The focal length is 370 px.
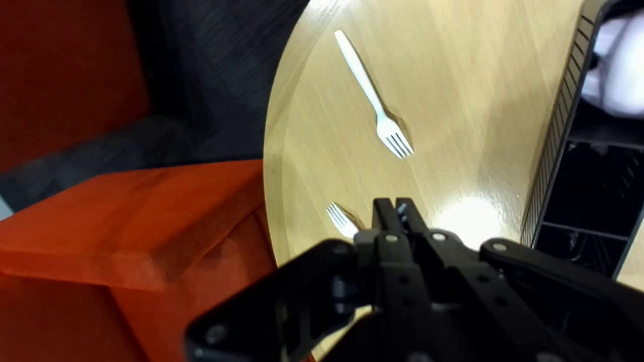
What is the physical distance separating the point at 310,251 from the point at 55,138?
1.064m

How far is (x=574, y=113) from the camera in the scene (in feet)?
0.804

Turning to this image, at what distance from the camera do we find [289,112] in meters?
0.465

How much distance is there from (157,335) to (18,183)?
152.7 cm

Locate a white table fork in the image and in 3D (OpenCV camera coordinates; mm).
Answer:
[342,221], at (24, 53, 502)

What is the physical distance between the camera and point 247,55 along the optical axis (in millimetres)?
1101

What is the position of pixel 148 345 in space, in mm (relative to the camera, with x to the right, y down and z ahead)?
(-562, 519, 1176)

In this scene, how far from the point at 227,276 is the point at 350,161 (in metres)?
0.519

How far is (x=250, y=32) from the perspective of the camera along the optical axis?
1.067 metres

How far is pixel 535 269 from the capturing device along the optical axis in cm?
10.9

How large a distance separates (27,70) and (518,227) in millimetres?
1064

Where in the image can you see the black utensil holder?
[559, 135]

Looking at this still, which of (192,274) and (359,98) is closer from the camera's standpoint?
(359,98)

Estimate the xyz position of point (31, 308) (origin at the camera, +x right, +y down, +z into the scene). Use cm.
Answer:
(-75.2, 32.4, 94.8)

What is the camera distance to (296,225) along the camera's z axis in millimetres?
550

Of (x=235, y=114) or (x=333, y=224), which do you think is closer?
(x=333, y=224)

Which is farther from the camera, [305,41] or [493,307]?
[305,41]

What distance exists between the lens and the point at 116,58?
112.7 cm

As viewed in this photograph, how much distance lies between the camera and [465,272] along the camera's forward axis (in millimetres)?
100
